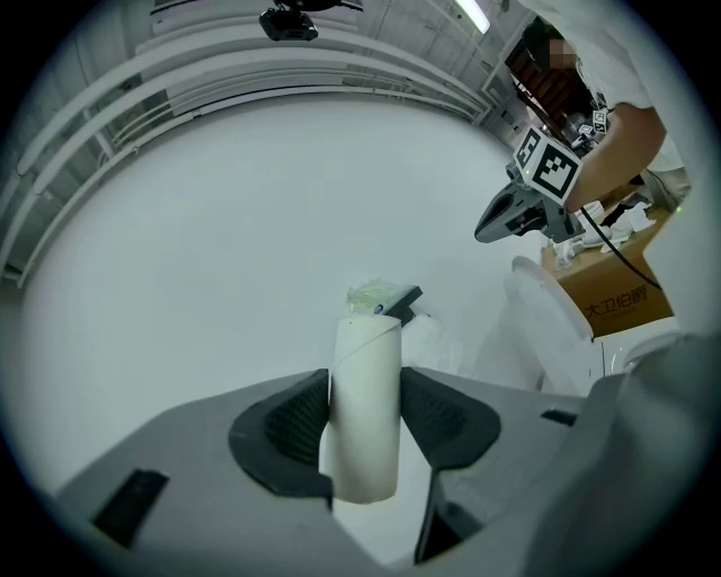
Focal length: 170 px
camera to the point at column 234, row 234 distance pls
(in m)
0.396 m

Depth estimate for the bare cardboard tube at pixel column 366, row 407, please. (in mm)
96 mm

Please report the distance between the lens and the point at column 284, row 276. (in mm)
395 mm

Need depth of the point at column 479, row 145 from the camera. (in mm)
1228 mm

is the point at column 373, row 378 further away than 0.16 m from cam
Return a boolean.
false

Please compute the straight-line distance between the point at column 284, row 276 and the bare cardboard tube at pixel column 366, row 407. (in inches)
14.6 in

